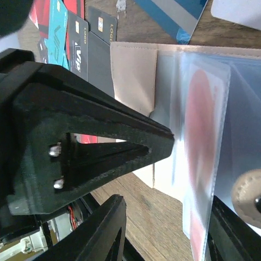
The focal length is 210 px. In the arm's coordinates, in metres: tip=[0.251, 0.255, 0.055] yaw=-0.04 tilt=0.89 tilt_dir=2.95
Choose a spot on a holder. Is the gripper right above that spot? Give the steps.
Holder: at (131, 76)
Spot straight below the gripper: (191, 192)
Offset right in the image ≈ -0.073 m
Offset up in the image ≈ 0.052 m
Image right, in the arm's axes = (cos(yaw), sin(yaw)) = (cos(-0.04), sin(-0.04)) = (0.999, -0.040)
Image up, in the arm's axes = (-sin(yaw), cos(yaw)) = (0.040, 0.999)
Move = offset right × image right + offset up × image up = -0.073 × (0.999, -0.040) + 0.052 × (0.040, 0.999) = (-0.071, 0.055) m
Goal = tip + move = (0.251, 0.255) + (-0.071, 0.055) = (0.180, 0.310) m
Distance to move = √((-0.071)² + 0.055²) = 0.090 m
Lined up (within 0.02 m)? 0.090 ≥ 0.02, so no
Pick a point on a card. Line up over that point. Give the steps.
Card: at (205, 124)
Spot straight below the gripper: (191, 192)
Offset right in the image ≈ 0.004 m
Offset up in the image ≈ 0.035 m
Image right, in the arm's axes = (cos(yaw), sin(yaw)) = (cos(-0.04), sin(-0.04)) = (0.999, -0.040)
Image up, in the arm's axes = (-sin(yaw), cos(yaw)) = (0.040, 0.999)
Move = offset right × image right + offset up × image up = 0.004 × (0.999, -0.040) + 0.035 × (0.040, 0.999) = (0.005, 0.035) m
Goal = tip + move = (0.251, 0.255) + (0.005, 0.035) = (0.256, 0.290) m
Distance to move = √(0.005² + 0.035²) = 0.035 m
Lined up before the move (within 0.02 m)? 0.035 ≥ 0.02, so no
